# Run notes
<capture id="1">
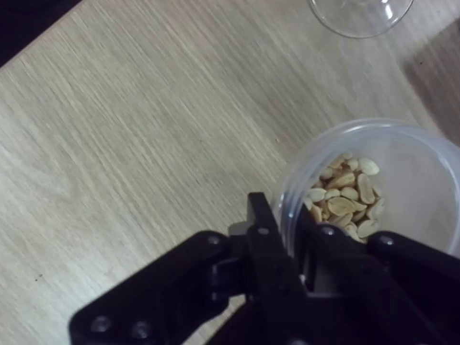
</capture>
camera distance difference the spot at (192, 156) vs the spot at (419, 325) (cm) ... 17
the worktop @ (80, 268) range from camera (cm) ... 25
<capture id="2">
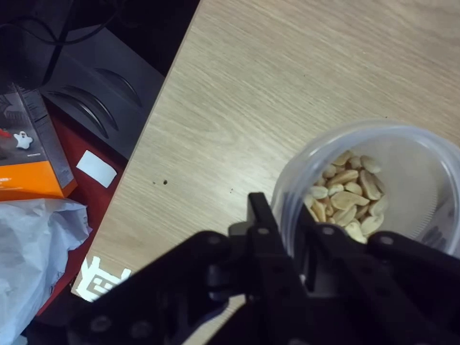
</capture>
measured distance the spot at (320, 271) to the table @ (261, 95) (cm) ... 27
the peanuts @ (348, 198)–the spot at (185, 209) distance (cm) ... 31
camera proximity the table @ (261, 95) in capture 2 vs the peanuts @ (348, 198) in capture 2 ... peanuts
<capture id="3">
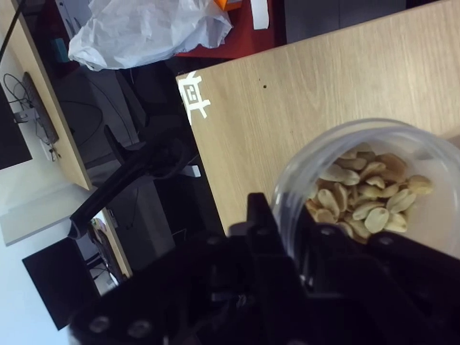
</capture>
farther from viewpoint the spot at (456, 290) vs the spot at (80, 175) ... spot at (80, 175)
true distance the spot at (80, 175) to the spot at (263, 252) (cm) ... 252
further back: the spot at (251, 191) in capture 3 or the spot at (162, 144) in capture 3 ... spot at (162, 144) in capture 3
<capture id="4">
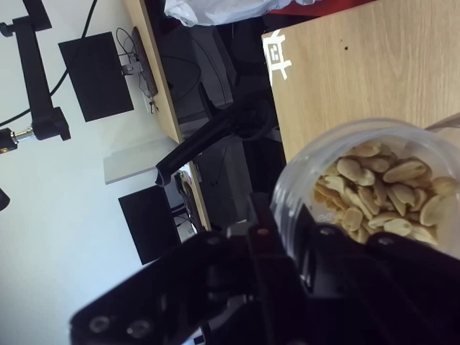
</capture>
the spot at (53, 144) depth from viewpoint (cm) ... 268
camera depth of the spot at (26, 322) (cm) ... 301
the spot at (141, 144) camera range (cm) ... 289
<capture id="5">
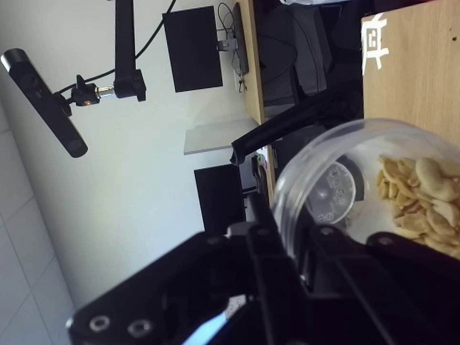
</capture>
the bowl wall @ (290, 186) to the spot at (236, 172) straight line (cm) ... 297
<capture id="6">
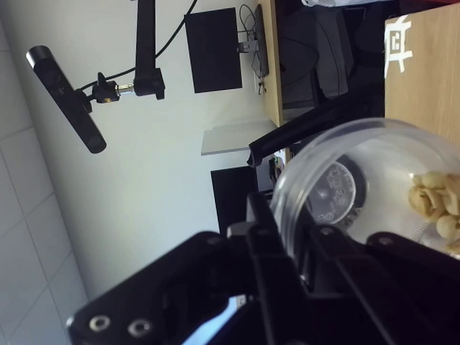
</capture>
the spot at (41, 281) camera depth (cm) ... 303
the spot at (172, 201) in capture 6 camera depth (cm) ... 321
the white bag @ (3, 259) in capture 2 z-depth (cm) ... 60
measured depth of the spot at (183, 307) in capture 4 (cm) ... 10
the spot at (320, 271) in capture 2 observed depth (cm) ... 12
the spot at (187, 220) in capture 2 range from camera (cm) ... 48
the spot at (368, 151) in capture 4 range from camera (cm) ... 19
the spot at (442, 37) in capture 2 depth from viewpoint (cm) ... 32
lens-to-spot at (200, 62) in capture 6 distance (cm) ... 249
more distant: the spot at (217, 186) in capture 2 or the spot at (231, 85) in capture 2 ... spot at (217, 186) in capture 2
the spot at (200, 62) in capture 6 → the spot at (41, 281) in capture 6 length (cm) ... 233
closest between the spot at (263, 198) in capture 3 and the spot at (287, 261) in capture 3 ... spot at (287, 261) in capture 3
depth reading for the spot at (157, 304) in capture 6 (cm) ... 9
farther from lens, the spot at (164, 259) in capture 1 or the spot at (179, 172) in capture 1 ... spot at (179, 172) in capture 1
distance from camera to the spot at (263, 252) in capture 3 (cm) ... 11
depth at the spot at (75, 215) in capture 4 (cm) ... 287
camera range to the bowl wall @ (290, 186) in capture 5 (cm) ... 16
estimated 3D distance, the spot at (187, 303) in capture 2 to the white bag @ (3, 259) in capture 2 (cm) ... 64
